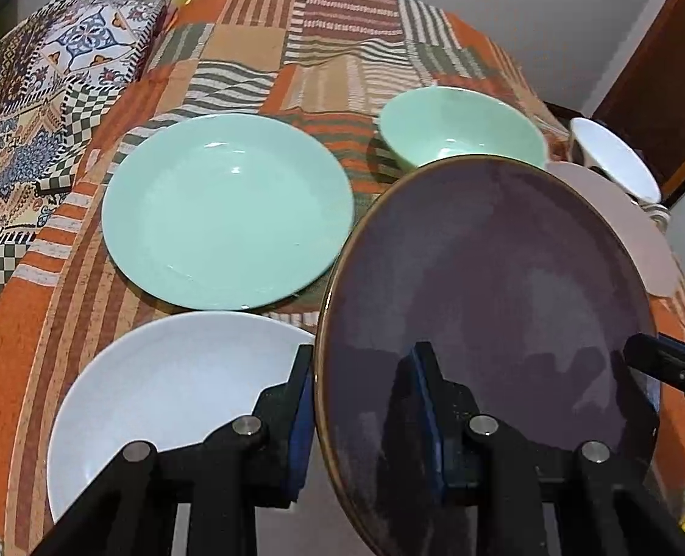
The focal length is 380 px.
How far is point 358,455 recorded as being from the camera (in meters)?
0.101

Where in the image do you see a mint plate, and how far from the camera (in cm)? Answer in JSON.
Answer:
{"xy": [228, 212], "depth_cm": 25.8}

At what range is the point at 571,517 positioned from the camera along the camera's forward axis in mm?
56

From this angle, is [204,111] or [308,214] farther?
[204,111]

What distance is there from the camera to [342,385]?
0.353ft

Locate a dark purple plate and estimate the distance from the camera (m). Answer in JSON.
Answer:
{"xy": [490, 292], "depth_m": 0.145}

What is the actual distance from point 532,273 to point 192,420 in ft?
0.600

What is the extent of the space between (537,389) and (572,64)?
2.258m

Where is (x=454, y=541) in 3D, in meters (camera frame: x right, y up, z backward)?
(0.033, -0.084, -0.093)

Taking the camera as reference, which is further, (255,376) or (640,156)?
(640,156)

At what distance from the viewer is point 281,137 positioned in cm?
29.5

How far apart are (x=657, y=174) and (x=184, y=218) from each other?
7.279 feet

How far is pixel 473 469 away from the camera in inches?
2.71

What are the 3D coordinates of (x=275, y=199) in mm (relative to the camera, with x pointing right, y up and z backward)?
(-50, 58, -271)

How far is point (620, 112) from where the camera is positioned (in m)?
1.605

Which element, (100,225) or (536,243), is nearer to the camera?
(536,243)

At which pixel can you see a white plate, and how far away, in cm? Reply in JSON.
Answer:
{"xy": [155, 402], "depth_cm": 17.2}

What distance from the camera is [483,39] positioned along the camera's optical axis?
0.635m

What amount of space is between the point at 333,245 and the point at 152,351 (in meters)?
0.131

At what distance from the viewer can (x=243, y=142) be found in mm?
292
